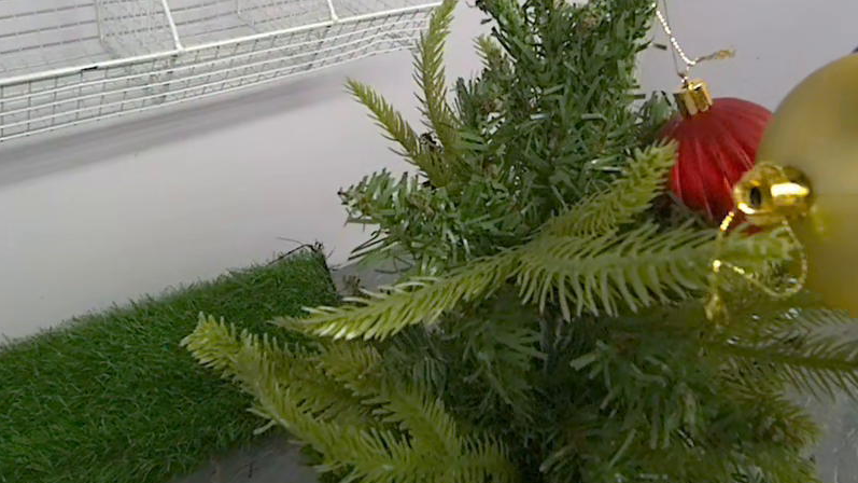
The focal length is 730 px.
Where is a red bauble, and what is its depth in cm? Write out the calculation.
Pixel: (716, 129)
Endpoints: (684, 203), (728, 97)
Apparent size = √((728 − 684)² + (203 − 97)²) = 115 px
Real size ≈ 4.0 cm
Depth = focal length × real size ÷ apparent size = 730 × 4.0 ÷ 115 = 25.4 cm
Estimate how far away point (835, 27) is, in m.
0.80
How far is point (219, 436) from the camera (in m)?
0.55
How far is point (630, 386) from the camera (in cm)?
24.5
